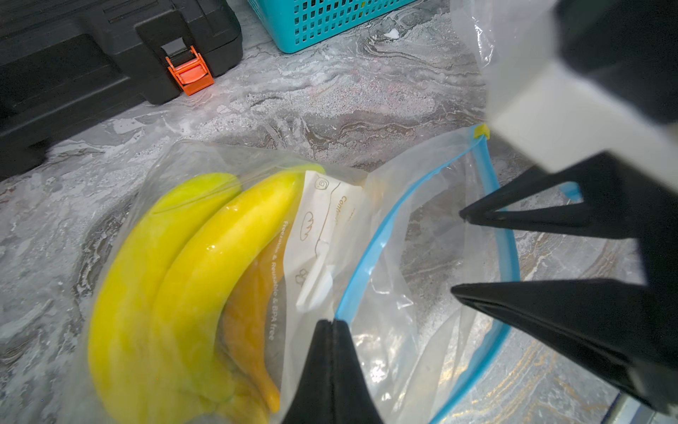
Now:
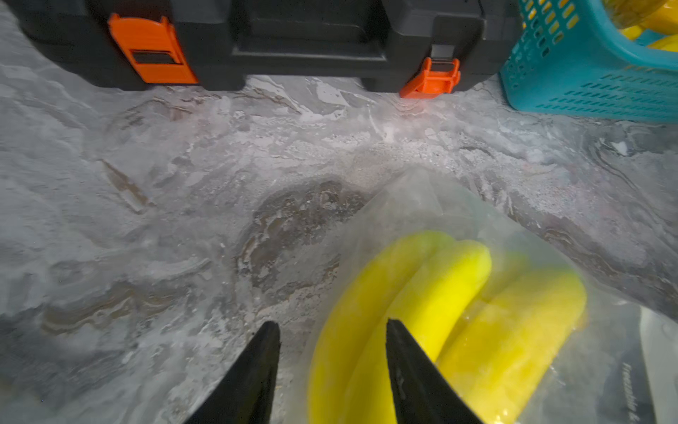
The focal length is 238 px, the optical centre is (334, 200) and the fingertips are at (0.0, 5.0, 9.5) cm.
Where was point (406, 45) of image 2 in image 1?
[128, 58]
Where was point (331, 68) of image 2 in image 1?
[91, 107]
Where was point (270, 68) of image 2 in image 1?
[39, 133]
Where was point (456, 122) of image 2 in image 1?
[242, 89]
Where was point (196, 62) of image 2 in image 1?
out of view
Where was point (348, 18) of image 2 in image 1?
[93, 63]
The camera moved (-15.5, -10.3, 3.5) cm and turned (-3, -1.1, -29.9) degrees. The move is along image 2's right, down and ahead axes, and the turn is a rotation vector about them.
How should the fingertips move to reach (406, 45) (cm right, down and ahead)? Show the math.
Same point in image 1: (128, 58)
Lens distortion: small
Without the rotation = (128, 58) rotated by (3, 1.1, 29.9) degrees = (231, -44)
Shift in x = 231 - 406 = -175 px
Pixels from centre = 231 - 334 = -103 px
Depth = (focal length × move right - pixels from centre × move ahead) / shift = (238 × (-15.5) - (-103) × 3.5) / (-175) = (-3689 - (-360.5)) / (-175) = -3328.5 / (-175) = 19.0 cm
Right of the camera ≈ 5.8 cm
Down from the camera ≈ -11.6 cm
Offset = (right, down, depth) - fingertips = (5.8, -11.6, 19.0) - (0.0, 5.0, 9.5) = (5.8, -16.6, 9.5) cm
Between the fingers? no
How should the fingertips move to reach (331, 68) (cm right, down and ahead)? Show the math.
Same point in image 1: (91, 107)
Lens distortion: small
Without the rotation = (91, 107) rotated by (3, 1.1, 29.9) degrees = (174, -16)
Shift in x = 174 - 331 = -157 px
Pixels from centre = 174 - 334 = -160 px
Depth = (focal length × move right - pixels from centre × move ahead) / shift = (238 × (-15.5) - (-160) × 3.5) / (-157) = (-3689 - (-560)) / (-157) = -3129 / (-157) = 19.9 cm
Right of the camera ≈ -0.3 cm
Down from the camera ≈ -10.3 cm
Offset = (right, down, depth) - fingertips = (-0.3, -10.3, 19.9) - (0.0, 5.0, 9.5) = (-0.3, -15.3, 10.4) cm
Between the fingers? no
